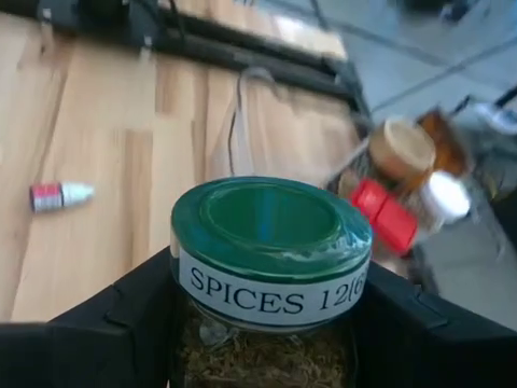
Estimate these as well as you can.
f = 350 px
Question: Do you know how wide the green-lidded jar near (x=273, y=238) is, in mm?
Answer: From the image, the width of the green-lidded jar near (x=273, y=238) is estimated at 41 millimeters.

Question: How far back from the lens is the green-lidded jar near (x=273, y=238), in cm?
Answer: In this image, the depth of the green-lidded jar near (x=273, y=238) is roughly 7.2 centimeters.

